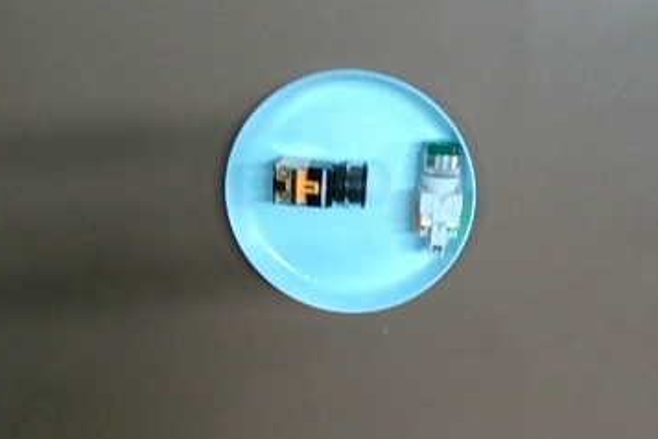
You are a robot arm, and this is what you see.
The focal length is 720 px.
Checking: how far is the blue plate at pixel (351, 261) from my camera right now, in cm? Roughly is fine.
About 56 cm.
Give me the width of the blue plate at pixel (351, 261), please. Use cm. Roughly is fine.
About 19 cm.
